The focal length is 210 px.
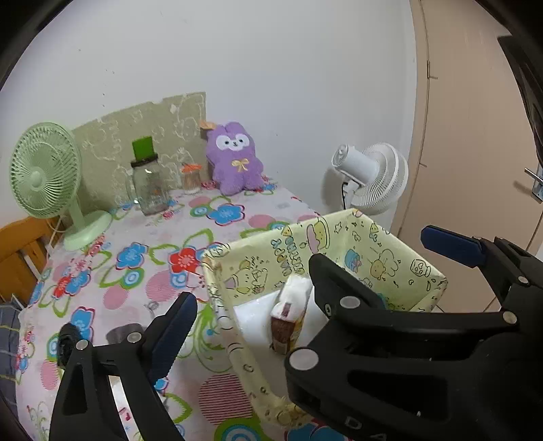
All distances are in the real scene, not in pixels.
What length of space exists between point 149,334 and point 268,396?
0.071 m

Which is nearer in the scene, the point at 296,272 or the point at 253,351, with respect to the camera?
the point at 253,351

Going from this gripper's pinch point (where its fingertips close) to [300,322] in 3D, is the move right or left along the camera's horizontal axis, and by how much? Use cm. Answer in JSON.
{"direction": "right", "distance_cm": 2.2}

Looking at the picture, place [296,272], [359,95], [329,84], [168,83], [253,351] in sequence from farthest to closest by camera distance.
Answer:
[359,95] > [329,84] > [168,83] > [296,272] > [253,351]

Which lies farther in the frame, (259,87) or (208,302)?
(259,87)

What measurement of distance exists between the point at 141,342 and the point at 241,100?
0.649m

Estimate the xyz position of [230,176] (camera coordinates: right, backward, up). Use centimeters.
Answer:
(-10.7, -49.9, 15.3)

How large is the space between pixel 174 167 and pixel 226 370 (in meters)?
0.560

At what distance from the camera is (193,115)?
0.492 metres

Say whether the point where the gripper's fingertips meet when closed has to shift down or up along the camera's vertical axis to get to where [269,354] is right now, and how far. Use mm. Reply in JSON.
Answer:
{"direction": "down", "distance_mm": 87}

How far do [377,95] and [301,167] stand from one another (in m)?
0.530

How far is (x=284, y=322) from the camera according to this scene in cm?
15.0

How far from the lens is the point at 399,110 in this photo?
0.790m

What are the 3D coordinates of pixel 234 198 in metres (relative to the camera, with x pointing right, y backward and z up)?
(-0.098, -0.507, 0.097)

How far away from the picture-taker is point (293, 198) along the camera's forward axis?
0.500m

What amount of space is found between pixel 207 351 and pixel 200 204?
1.196ft

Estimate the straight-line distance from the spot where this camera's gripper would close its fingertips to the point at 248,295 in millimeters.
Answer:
110

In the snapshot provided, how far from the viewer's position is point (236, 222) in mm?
412

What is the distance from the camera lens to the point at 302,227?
22.3 cm

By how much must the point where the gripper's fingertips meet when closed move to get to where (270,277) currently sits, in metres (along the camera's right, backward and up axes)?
(-0.003, -0.102, -0.010)

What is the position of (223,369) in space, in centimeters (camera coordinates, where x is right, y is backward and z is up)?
(-5.3, -18.5, -14.0)

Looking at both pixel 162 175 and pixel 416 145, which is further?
pixel 416 145

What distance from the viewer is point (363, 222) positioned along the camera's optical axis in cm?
23.7

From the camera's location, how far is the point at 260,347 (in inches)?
7.85

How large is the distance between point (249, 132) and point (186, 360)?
2.036 ft

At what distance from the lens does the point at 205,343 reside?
0.210 metres

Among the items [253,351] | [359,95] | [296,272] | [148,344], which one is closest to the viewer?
[148,344]
